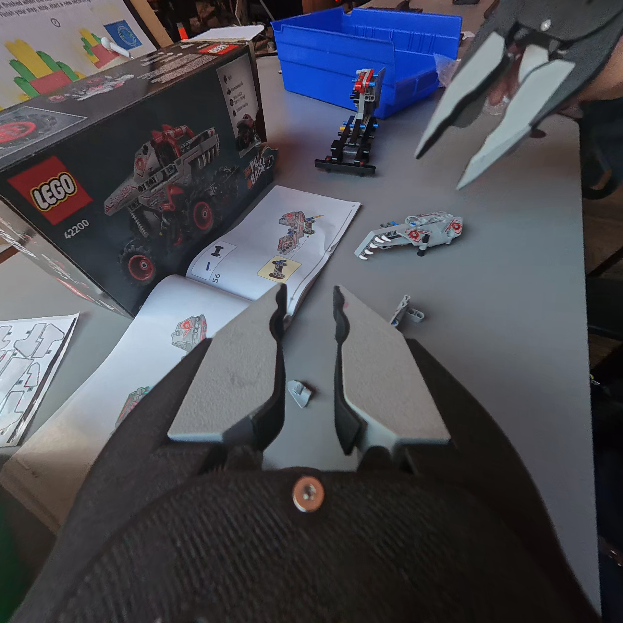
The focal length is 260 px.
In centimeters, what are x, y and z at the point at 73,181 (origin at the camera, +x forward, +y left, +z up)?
(16.7, 15.2, 8.3)

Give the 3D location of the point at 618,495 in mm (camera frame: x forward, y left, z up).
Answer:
(231, -271, -163)

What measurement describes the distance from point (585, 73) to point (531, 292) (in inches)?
6.54

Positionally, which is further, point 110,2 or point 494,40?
point 110,2

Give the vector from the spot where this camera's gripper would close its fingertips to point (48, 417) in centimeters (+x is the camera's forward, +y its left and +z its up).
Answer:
(5.2, 20.5, -9.7)

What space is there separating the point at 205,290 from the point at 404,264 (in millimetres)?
202

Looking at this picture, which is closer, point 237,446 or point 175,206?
point 237,446

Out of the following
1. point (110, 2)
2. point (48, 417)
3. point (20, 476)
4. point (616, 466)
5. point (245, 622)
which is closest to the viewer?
point (245, 622)

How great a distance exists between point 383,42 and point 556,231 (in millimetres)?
366

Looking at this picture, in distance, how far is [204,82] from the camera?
22.9 cm

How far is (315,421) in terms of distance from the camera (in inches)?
7.64

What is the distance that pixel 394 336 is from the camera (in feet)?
0.313

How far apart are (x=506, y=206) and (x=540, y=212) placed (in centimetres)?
3.7

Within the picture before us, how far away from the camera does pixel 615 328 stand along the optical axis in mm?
307

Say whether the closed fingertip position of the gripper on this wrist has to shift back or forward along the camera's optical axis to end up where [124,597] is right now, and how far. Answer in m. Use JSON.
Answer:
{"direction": "back", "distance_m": 0.114}

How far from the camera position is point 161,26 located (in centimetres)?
33.0

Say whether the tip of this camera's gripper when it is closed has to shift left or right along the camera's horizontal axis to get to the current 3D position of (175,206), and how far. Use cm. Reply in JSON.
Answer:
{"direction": "left", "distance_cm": 12.6}

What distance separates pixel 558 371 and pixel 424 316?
0.350 feet

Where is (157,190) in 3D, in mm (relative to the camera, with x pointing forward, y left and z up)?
(220, 130, 102)

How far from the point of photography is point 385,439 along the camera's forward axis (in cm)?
6.4

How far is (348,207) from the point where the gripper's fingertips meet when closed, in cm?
21.7

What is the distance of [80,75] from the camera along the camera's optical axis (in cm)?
26.7

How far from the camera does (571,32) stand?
0.190 meters

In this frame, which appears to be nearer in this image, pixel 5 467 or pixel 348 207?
pixel 5 467

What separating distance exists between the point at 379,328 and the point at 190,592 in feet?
0.271

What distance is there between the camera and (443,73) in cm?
45.2

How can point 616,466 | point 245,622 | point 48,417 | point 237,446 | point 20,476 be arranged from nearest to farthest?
1. point 245,622
2. point 237,446
3. point 20,476
4. point 48,417
5. point 616,466
